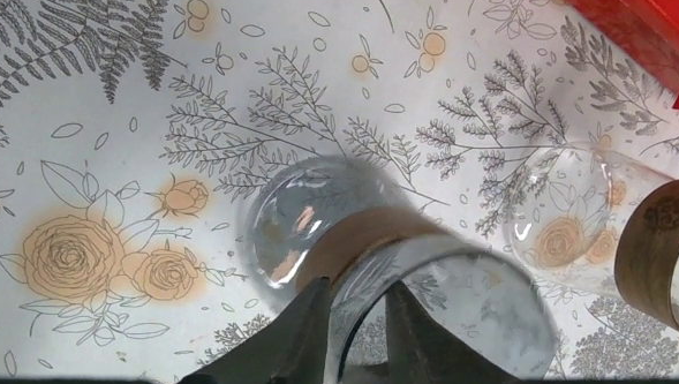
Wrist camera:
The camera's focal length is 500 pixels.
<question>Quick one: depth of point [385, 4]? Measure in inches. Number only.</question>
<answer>9.8</answer>
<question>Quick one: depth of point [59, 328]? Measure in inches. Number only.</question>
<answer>9.1</answer>
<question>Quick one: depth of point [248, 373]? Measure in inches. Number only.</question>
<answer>3.0</answer>
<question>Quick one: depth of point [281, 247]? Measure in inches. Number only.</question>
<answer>10.2</answer>
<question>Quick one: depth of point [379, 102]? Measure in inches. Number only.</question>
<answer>10.1</answer>
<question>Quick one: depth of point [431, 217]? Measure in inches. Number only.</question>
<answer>11.1</answer>
